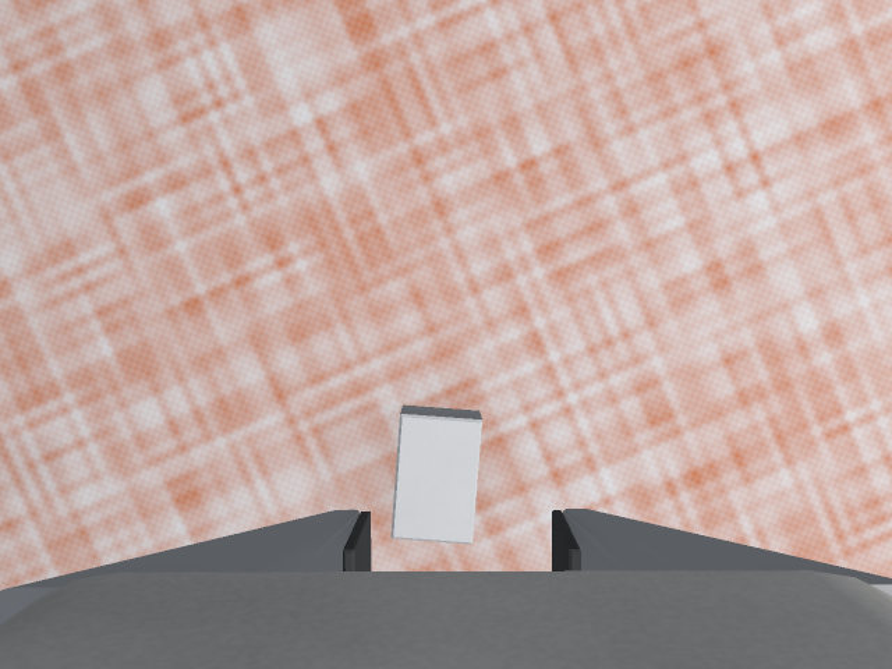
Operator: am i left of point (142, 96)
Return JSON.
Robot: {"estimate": false}
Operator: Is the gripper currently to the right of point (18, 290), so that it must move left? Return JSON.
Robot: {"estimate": true}
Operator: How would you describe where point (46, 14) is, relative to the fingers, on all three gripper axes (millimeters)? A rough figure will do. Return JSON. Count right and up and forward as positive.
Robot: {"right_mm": -127, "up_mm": 136, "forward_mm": 87}
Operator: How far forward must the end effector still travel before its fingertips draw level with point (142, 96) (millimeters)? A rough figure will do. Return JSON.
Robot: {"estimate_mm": 88}
